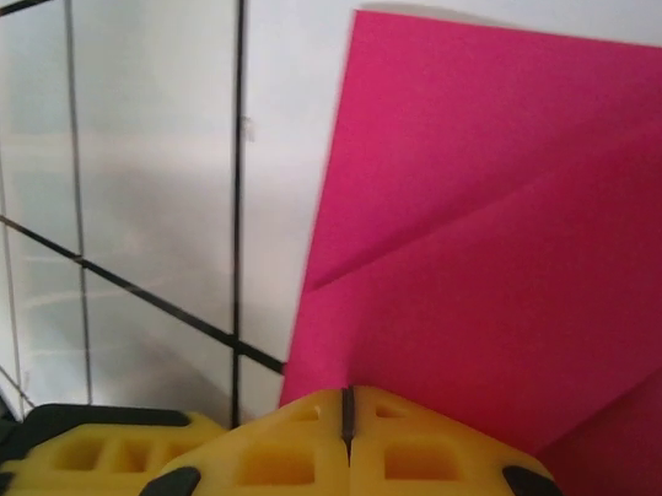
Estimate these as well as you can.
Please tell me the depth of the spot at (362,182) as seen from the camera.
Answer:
The estimated depth of the spot at (362,182) from the camera is 9.3 centimetres.
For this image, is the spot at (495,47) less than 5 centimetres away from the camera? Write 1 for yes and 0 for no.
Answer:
0
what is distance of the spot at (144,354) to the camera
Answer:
Seen from the camera, the spot at (144,354) lies at a depth of 16.7 centimetres.
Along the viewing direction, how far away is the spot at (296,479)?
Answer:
The spot at (296,479) is at a depth of 7.3 centimetres.
